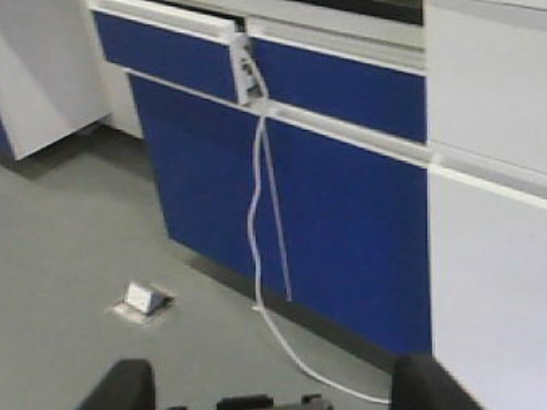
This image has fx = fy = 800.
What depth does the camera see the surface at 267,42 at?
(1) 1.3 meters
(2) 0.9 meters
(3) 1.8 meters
(1) 1.3 meters
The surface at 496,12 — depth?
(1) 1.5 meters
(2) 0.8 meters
(2) 0.8 meters
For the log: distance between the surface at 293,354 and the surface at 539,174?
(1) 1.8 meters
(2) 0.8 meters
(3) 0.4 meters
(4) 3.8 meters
(2) 0.8 meters
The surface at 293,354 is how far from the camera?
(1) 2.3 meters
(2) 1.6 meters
(2) 1.6 meters
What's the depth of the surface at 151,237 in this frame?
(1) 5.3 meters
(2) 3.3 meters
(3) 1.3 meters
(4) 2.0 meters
(4) 2.0 meters
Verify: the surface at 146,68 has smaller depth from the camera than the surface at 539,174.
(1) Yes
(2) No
(2) No
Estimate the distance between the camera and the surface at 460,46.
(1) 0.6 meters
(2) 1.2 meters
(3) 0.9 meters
(3) 0.9 meters
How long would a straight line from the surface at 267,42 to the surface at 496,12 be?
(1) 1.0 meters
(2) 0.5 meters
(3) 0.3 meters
(2) 0.5 meters
